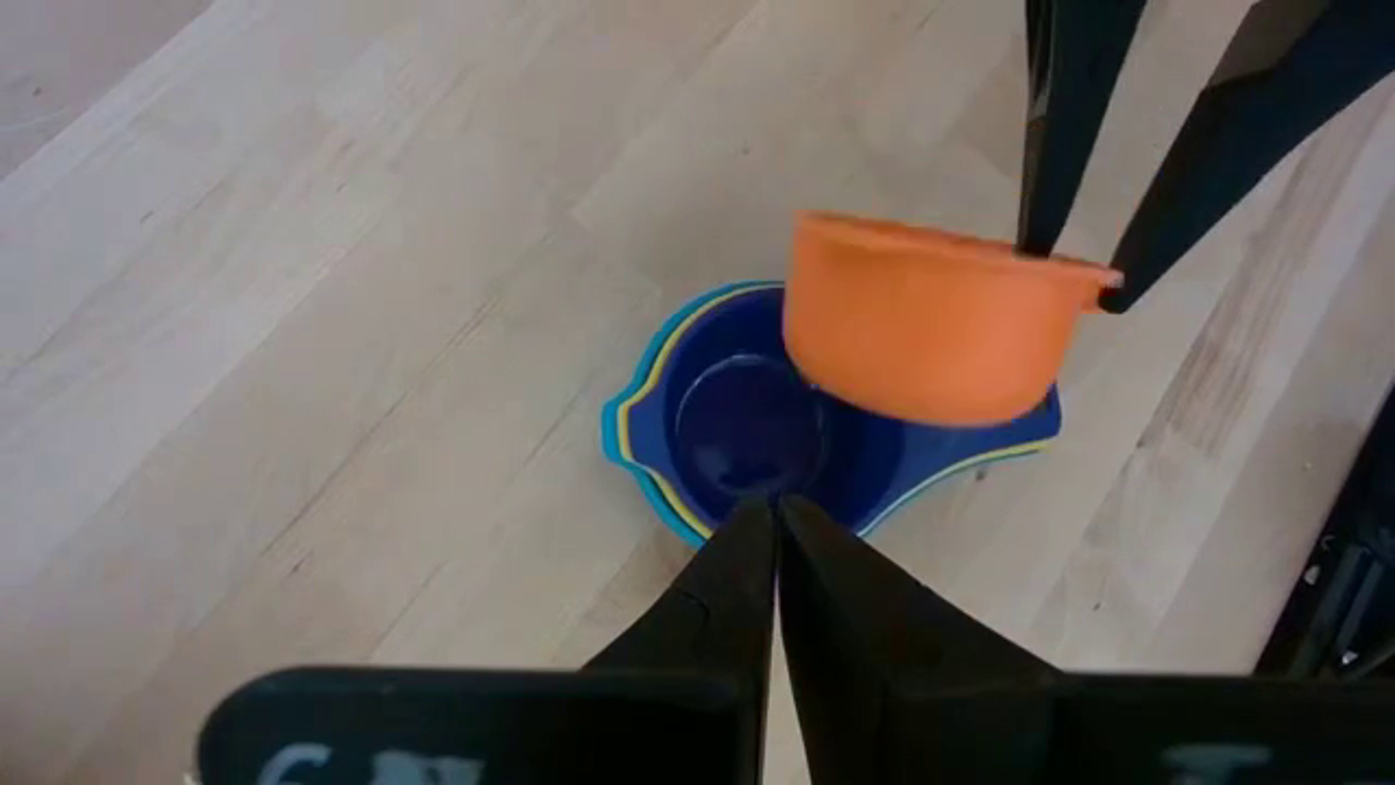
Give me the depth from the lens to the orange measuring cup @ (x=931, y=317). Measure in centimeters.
Estimated at 14.4 centimeters.
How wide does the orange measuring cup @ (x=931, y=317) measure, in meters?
The orange measuring cup @ (x=931, y=317): about 0.039 meters.
